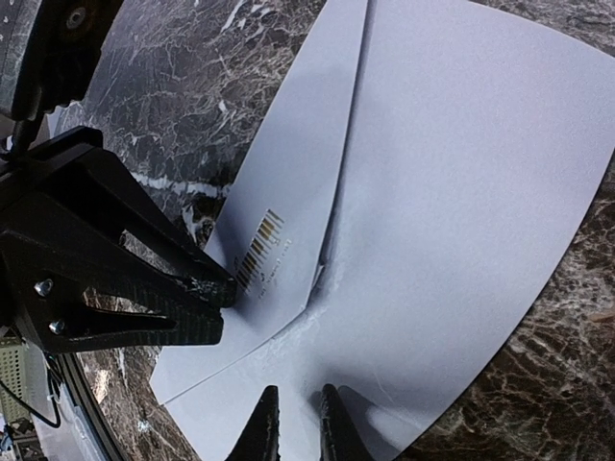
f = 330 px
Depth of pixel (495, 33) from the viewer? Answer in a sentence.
It's about 7.5 cm away.
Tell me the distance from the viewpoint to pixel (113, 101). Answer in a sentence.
The depth is 24.0 cm.
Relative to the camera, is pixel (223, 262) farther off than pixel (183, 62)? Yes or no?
No.
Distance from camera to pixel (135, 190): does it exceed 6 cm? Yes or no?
Yes.
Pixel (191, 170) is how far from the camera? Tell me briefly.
Maybe 15.2 cm.
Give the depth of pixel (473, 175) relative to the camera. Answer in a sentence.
The depth is 7.8 cm.
